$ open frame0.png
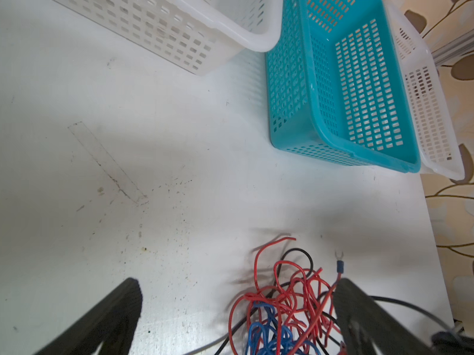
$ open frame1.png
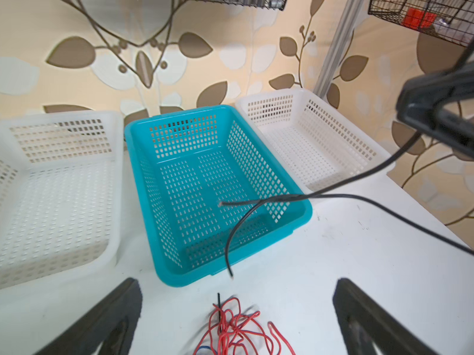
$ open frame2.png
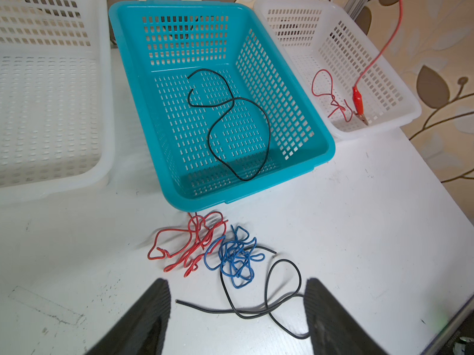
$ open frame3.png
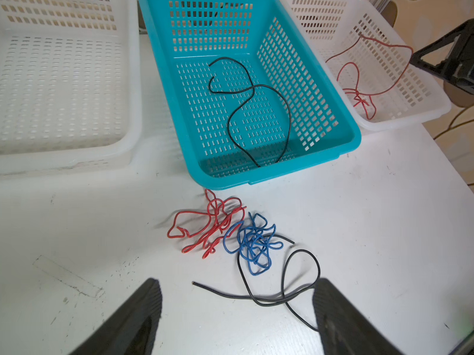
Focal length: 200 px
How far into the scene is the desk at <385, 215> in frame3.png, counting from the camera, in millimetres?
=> 375
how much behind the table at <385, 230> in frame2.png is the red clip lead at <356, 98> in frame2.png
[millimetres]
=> 106
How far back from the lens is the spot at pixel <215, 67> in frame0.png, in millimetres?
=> 226
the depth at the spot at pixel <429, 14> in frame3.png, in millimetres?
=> 512
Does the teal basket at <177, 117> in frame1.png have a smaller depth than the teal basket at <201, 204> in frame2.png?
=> No.
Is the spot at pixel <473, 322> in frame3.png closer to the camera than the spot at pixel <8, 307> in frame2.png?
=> No.
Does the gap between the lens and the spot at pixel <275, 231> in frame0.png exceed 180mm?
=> Yes.
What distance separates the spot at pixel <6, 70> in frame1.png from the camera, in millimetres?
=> 358
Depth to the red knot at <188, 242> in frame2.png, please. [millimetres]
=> 275
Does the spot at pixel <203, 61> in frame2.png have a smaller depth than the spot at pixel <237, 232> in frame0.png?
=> No.
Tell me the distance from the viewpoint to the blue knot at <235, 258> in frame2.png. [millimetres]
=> 305
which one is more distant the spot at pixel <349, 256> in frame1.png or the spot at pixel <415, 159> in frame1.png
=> spot at pixel <415, 159> in frame1.png
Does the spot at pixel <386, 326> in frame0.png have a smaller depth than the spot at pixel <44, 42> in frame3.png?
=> Yes.
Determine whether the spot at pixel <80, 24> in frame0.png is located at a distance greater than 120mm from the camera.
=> Yes.
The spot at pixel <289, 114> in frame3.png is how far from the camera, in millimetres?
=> 382
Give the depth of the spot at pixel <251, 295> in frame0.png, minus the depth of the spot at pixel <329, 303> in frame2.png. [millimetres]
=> 147
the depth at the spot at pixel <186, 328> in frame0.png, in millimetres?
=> 189
